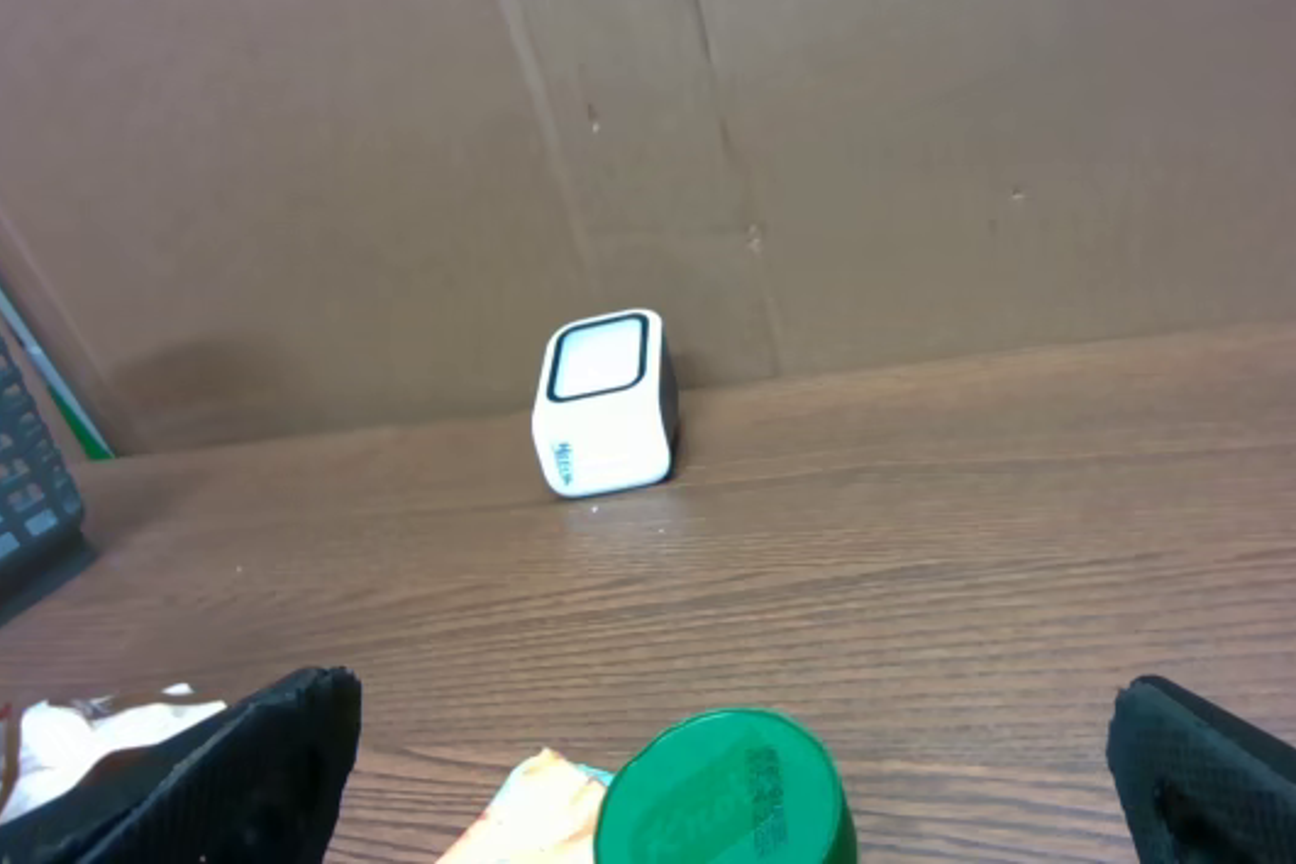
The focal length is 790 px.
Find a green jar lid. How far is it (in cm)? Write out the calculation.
Position in the image: (726, 794)
Opposite edges: (611, 787), (840, 787)
Size in the image = 840 - 611 = 229 px
True size ≈ 6.2 cm
Distance = focal length * true size / size in the image = 790 * 6.2 / 229 = 21.4 cm
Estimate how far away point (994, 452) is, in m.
0.475
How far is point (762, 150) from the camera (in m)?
0.573
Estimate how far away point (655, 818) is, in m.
0.203
